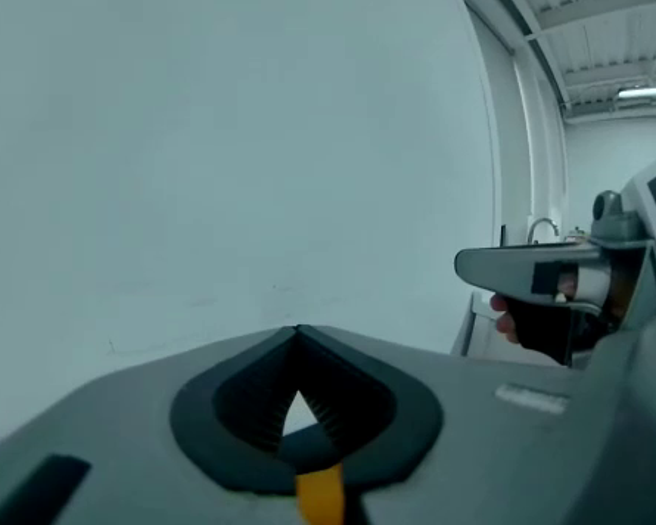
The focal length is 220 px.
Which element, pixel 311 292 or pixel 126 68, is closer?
pixel 126 68

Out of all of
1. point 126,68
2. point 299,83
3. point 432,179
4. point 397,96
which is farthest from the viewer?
point 432,179

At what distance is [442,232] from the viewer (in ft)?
1.837

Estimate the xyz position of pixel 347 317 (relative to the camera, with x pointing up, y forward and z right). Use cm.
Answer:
(-10.9, 44.7, 3.9)

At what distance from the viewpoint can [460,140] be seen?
0.546m

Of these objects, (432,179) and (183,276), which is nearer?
(183,276)

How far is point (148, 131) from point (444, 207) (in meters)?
0.639

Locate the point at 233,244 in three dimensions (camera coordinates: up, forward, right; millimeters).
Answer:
(24, 302, -135)

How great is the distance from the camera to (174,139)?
22.0 cm

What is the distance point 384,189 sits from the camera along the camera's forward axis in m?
0.425

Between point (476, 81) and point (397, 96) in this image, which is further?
point (476, 81)

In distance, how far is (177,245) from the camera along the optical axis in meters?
0.261

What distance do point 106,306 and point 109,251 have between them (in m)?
0.081

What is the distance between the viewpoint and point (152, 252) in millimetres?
244

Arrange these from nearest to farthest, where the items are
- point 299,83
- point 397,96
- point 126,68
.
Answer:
point 126,68, point 299,83, point 397,96

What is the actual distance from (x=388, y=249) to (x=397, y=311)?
0.515 ft

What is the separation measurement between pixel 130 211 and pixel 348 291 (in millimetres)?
383

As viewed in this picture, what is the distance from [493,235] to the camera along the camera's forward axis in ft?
2.467

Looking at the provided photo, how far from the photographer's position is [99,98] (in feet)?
0.475

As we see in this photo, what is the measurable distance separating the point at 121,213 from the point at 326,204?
0.310 meters

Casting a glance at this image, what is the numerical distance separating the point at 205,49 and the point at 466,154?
27.41 inches

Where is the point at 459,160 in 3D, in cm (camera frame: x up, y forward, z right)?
(27.0, 55.3, 37.9)

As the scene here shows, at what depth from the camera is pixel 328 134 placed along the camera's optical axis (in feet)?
1.104
